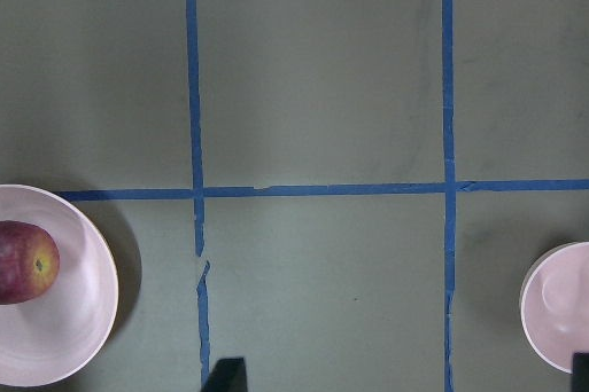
The gap from the gripper tips to the apple seen at <28, 257> is around 0.426 m.
